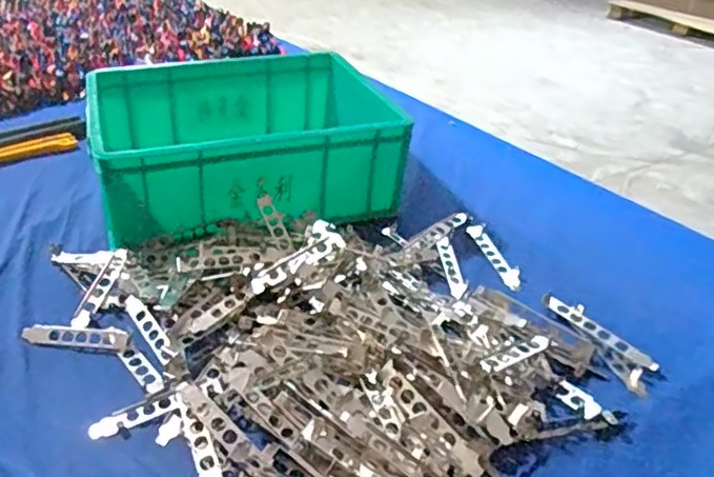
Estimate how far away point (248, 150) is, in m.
0.828
